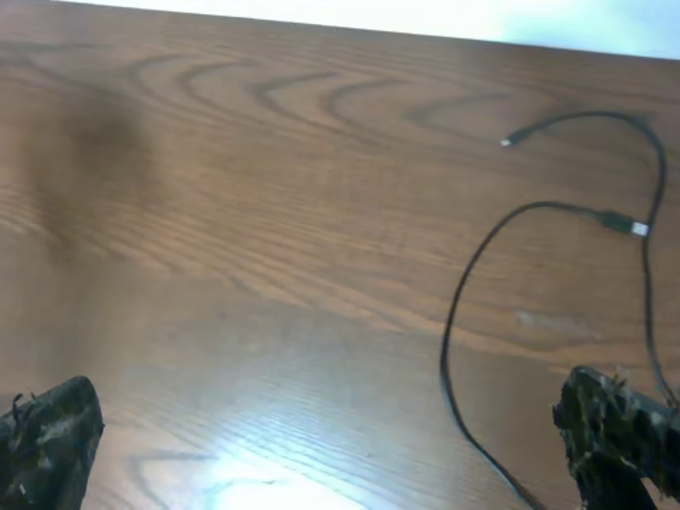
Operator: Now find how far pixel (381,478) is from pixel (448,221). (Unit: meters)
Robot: It comes to 0.274m.
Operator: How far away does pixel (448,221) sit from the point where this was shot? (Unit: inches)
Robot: Around 19.9in.
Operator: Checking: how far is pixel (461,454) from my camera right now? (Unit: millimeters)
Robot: Somewhere near 458mm.
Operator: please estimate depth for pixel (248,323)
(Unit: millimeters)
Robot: Maybe 517mm.
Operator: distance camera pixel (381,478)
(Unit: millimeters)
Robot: The camera is 464mm from pixel (381,478).
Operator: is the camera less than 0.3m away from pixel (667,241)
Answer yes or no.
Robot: No
